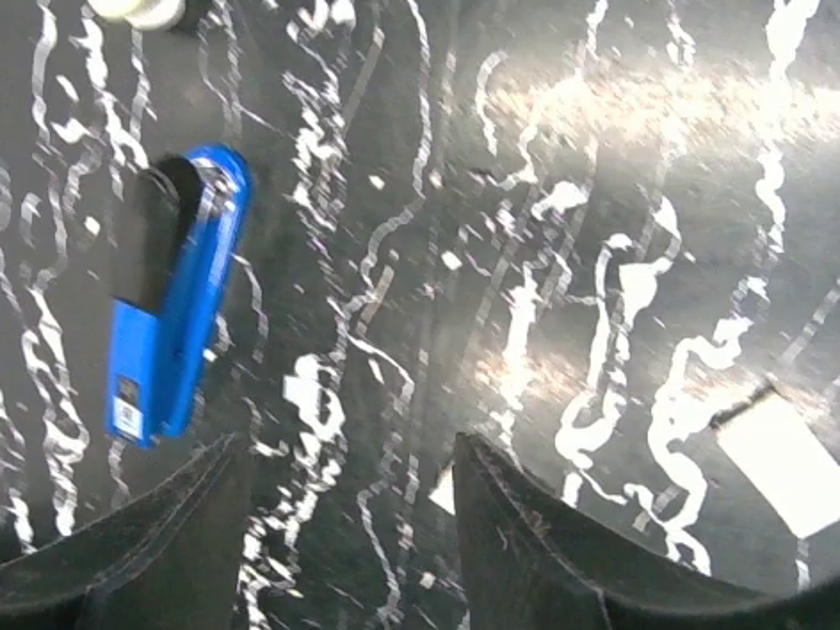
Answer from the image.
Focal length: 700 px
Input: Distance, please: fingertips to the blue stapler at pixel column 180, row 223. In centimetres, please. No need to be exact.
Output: 18 centimeters.
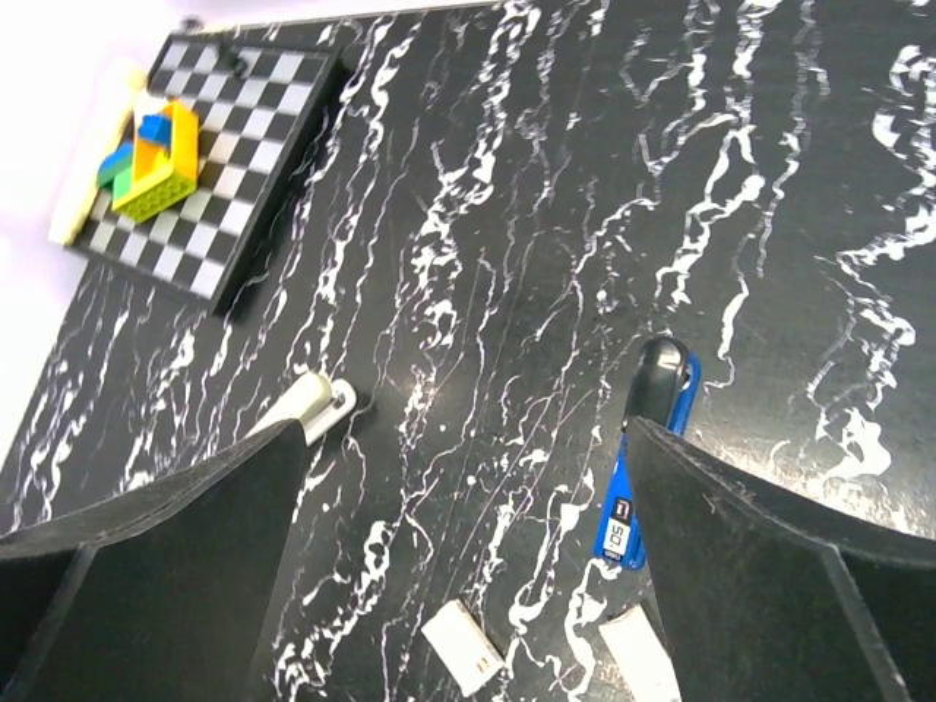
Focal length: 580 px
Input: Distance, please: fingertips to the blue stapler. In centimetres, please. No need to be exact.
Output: 24 centimeters.
